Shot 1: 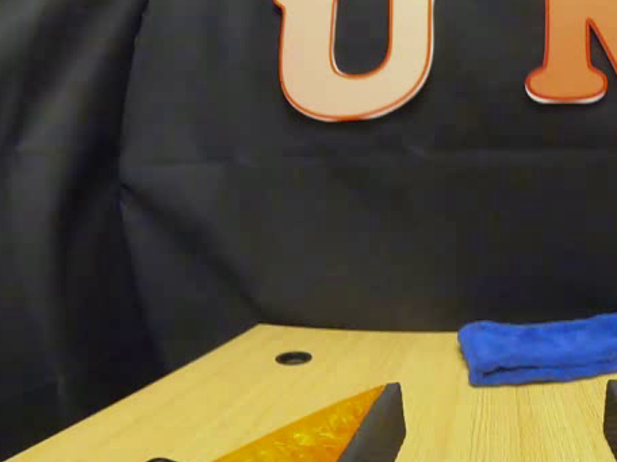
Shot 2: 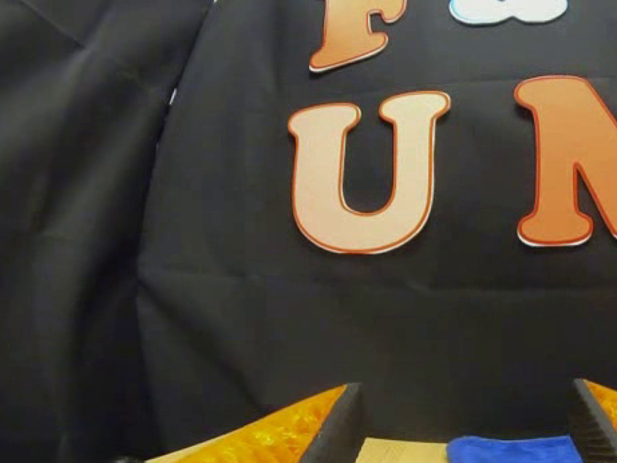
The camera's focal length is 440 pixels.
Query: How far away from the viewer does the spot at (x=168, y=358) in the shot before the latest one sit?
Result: The spot at (x=168, y=358) in the shot before the latest one sits about 34.2 inches away.
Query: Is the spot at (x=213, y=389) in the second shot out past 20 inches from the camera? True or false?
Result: true
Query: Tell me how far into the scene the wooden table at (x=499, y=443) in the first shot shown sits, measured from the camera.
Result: The depth is 13.7 inches.
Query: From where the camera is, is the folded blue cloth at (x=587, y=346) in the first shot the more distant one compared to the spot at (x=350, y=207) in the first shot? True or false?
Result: false
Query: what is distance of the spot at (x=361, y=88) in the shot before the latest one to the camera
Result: 26.3 inches from the camera.
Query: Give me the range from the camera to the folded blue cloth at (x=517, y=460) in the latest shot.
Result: I'd estimate 18.4 inches.
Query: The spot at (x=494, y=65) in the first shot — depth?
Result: About 21.6 inches from the camera.
